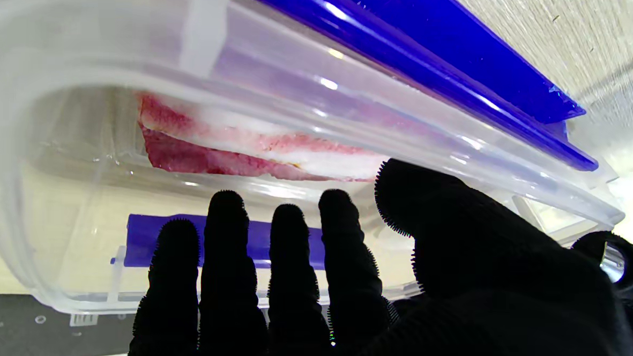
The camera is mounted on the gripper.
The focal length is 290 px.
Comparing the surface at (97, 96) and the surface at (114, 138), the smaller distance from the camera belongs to the surface at (97, 96).
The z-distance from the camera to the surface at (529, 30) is 0.116 m.
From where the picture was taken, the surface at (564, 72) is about 0.140 m away.
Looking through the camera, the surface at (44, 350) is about 0.293 m away.
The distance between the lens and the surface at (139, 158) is 0.144 m.
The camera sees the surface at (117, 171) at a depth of 0.149 m.
